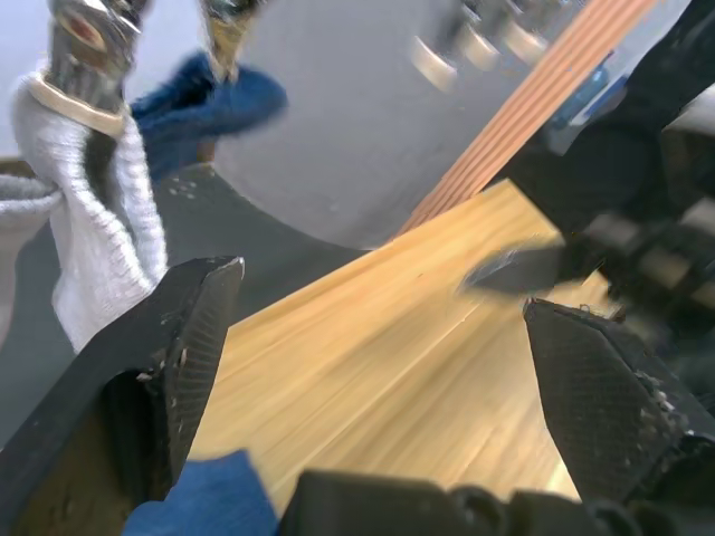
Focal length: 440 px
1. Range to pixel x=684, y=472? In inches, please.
That's 2.4 inches.
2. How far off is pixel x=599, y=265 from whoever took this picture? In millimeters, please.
About 188 millimeters from the camera.
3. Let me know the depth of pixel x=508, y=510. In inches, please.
2.1 inches or so.
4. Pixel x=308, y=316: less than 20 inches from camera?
Yes
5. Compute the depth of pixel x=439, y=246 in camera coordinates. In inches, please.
Roughly 17.5 inches from the viewpoint.
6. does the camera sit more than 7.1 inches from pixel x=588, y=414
No
